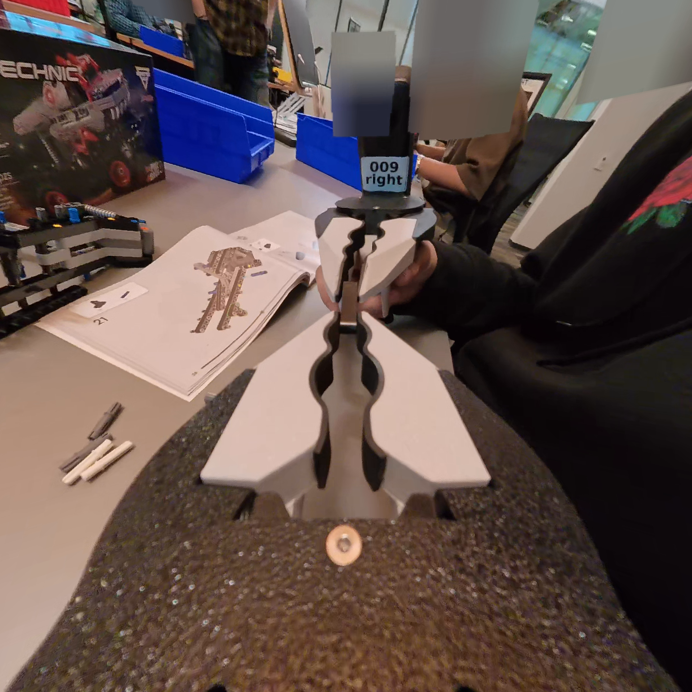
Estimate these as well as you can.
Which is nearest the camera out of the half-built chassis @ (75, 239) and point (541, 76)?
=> half-built chassis @ (75, 239)
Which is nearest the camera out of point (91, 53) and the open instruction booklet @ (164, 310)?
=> open instruction booklet @ (164, 310)
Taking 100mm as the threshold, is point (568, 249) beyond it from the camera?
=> yes
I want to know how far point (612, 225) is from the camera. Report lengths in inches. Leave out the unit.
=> 10.2
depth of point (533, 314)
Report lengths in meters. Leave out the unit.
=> 0.293
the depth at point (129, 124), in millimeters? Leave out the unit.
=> 350
